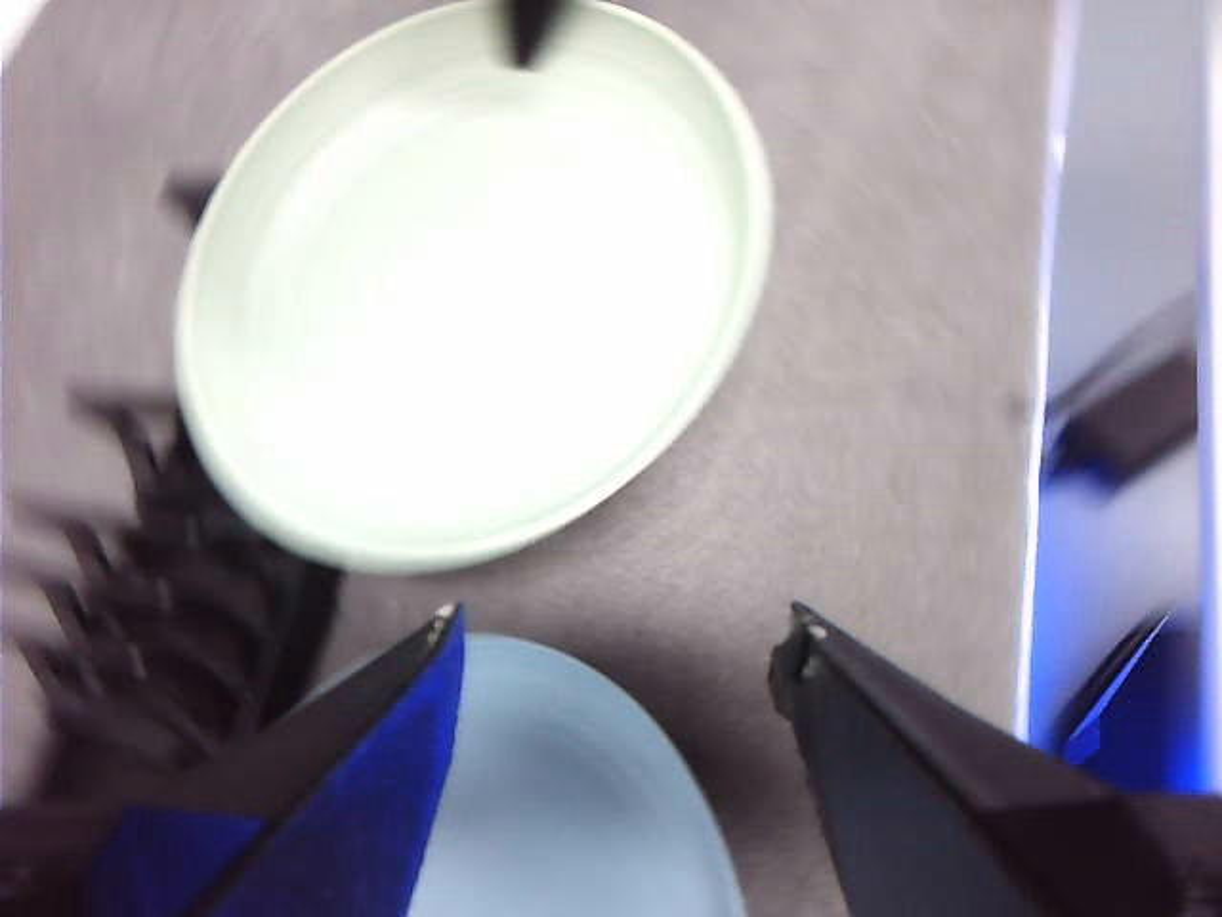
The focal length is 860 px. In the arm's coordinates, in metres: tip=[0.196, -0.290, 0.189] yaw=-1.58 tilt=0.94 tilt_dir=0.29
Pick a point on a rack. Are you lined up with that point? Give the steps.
Rack: pixel (172, 574)
Going straight down, the gripper lands at: (855, 825)
Error right in the picture ≈ -0.237 m
Error up in the picture ≈ 0.096 m
Picture right, in the arm's axes = (cos(yaw), sin(yaw)) = (cos(-1.58), sin(-1.58)) = (-0.009, -1.000)
Picture up, in the arm's axes = (-sin(yaw), cos(yaw)) = (1.000, -0.009)
Move = error right × picture right + error up × picture up = -0.237 × (-0.009, -1.000) + 0.096 × (1.000, -0.009) = (0.098, 0.236) m
Goal = tip + move = (0.196, -0.290) + (0.098, 0.236) = (0.294, -0.054) m
Distance to move = √(0.098² + 0.236²) = 0.256 m
Lined up (within 0.02 m)? 0.256 ≥ 0.02, so no
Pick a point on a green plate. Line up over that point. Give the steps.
Green plate: pixel (476, 285)
Going straight down, the gripper lands at: (855, 825)
Error right in the picture ≈ -0.101 m
Error up in the picture ≈ 0.183 m
Picture right, in the arm's axes = (cos(yaw), sin(yaw)) = (cos(-1.58), sin(-1.58)) = (-0.009, -1.000)
Picture up, in the arm's axes = (-sin(yaw), cos(yaw)) = (1.000, -0.009)
Move = error right × picture right + error up × picture up = -0.101 × (-0.009, -1.000) + 0.183 × (1.000, -0.009) = (0.184, 0.099) m
Goal = tip + move = (0.196, -0.290) + (0.184, 0.099) = (0.380, -0.191) m
Distance to move = √(0.184² + 0.099²) = 0.209 m
Already lined up (within 0.02 m)? 0.209 ≥ 0.02, so no
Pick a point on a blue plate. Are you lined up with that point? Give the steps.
Blue plate: pixel (556, 803)
Going straight down, the gripper lands at: (855, 825)
Error right in the picture ≈ -0.098 m
Error up in the picture ≈ 0.011 m
Picture right, in the arm's axes = (cos(yaw), sin(yaw)) = (cos(-1.58), sin(-1.58)) = (-0.009, -1.000)
Picture up, in the arm's axes = (-sin(yaw), cos(yaw)) = (1.000, -0.009)
Move = error right × picture right + error up × picture up = -0.098 × (-0.009, -1.000) + 0.011 × (1.000, -0.009) = (0.012, 0.098) m
Goal = tip + move = (0.196, -0.290) + (0.012, 0.098) = (0.208, -0.192) m
Distance to move = √(0.012² + 0.098²) = 0.099 m
Lined up (within 0.02 m)? 0.099 ≥ 0.02, so no
